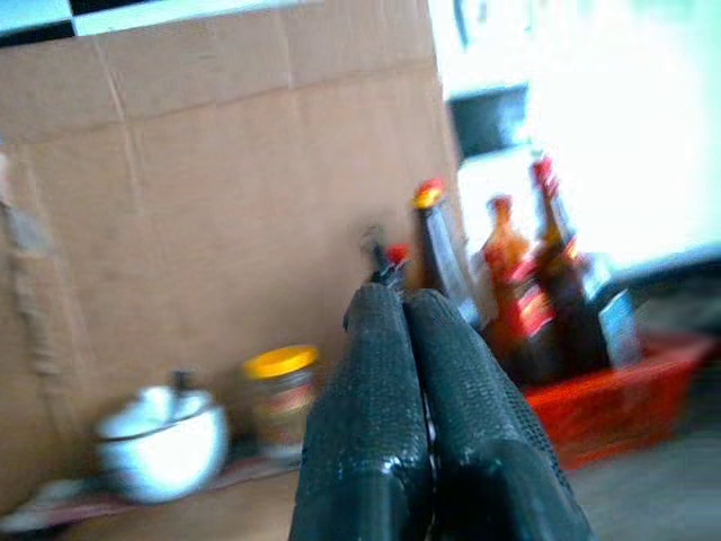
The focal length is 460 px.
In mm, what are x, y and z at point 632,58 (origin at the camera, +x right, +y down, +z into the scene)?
(376, -284, 625)

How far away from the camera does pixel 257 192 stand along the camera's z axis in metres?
0.566

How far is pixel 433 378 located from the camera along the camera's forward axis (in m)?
0.068

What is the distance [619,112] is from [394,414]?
706 mm

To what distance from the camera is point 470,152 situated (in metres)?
0.607

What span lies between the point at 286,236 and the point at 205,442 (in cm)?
25.1

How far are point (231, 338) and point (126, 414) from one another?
13.8 centimetres

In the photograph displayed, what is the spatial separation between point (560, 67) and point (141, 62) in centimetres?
53.9

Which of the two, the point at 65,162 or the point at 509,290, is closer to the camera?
the point at 509,290

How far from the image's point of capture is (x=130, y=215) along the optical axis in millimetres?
555

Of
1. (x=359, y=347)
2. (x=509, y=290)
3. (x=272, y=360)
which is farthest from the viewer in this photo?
(x=272, y=360)

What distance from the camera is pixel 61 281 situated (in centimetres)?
55.4

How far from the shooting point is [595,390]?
1.212 feet

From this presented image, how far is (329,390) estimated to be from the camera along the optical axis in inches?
2.59

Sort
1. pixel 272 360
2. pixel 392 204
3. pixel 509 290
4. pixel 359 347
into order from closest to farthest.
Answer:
pixel 359 347
pixel 509 290
pixel 272 360
pixel 392 204

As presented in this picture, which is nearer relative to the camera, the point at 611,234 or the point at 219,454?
the point at 219,454

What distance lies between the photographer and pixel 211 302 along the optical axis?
22.32 inches

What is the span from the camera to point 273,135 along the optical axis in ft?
1.851

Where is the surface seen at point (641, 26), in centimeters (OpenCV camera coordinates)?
(38.7, -32.6, 62.4)

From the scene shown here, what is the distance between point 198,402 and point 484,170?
45.6 centimetres

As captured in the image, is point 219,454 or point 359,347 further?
point 219,454

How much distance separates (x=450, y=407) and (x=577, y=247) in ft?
1.353

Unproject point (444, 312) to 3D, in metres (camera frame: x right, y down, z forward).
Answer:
(0.015, 0.009, 0.083)
